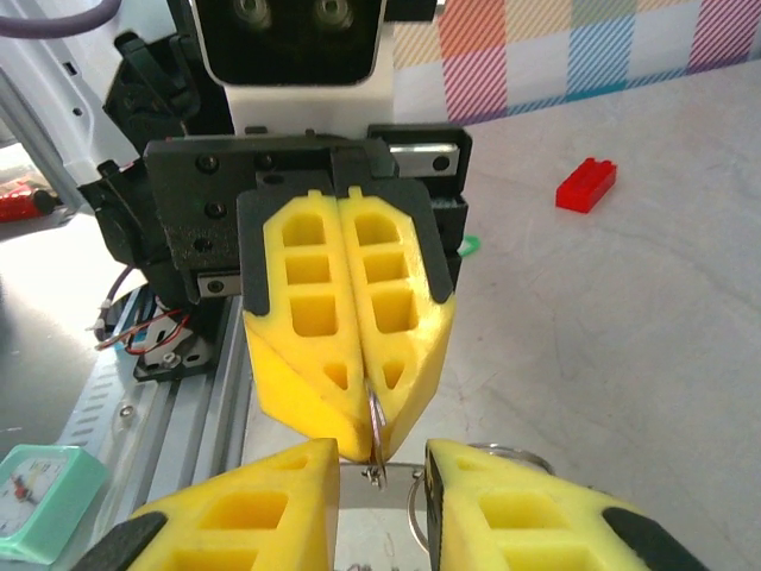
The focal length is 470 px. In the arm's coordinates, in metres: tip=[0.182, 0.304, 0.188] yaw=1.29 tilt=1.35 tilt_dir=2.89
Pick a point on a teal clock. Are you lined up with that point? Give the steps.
Teal clock: pixel (45, 500)
Spot straight below the gripper: (382, 463)
Gap right in the picture ≈ -0.225 m
Gap up in the picture ≈ 0.084 m (measured parallel to the ground, though from here the point appears below the landing spot)
Picture right, in the arm's axes = (cos(yaw), sin(yaw)) = (cos(1.29), sin(1.29)) = (0.277, 0.961)
Picture up, in the arm's axes = (-sin(yaw), cos(yaw)) = (-0.961, 0.277)
Move = gap right · picture right + gap up · picture up = -0.225 · (0.277, 0.961) + 0.084 · (-0.961, 0.277) = (-0.143, -0.193) m
Goal = tip + move = (0.182, 0.304) + (-0.143, -0.193) = (0.039, 0.111) m
Distance to move = √((-0.143)² + (-0.193)²) = 0.240 m
Lined up (within 0.02 m)? 0.240 ≥ 0.02, so no
